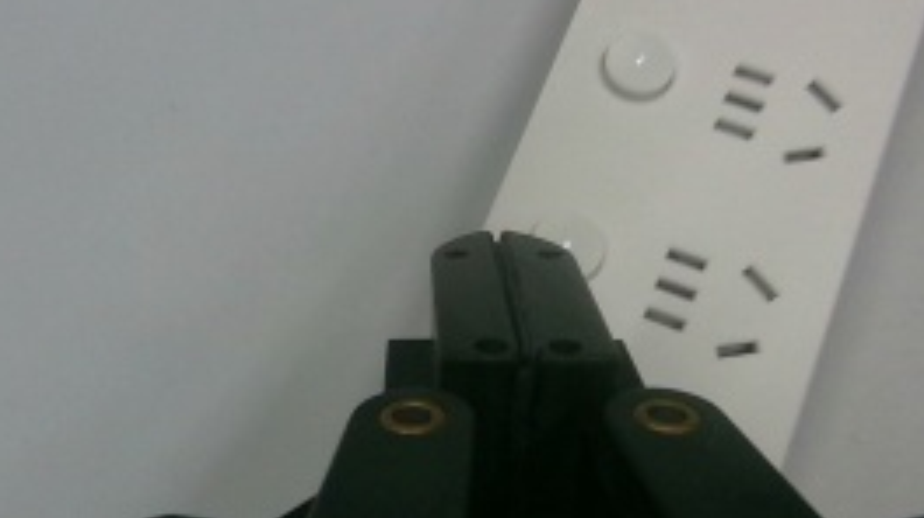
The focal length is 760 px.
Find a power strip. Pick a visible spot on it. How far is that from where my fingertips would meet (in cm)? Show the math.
Where the fingertips would meet: at (478, 300), depth ≈ 10.8 cm
Power strip: at (694, 169), depth ≈ 15.2 cm
Ahead = object depth - fingertip depth = 15.2 - 10.8 = 4.4 cm
Right of the fingertips ≈ 4.5 cm
Down from the fingertips ≈ -2.8 cm
Total distance = √(ahead² + right² + down²) = √(4.4² + 4.5² + (-2.8)²) = 6.9 cm
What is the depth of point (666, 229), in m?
0.15
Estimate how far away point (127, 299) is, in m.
0.19
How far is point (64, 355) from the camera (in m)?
0.18
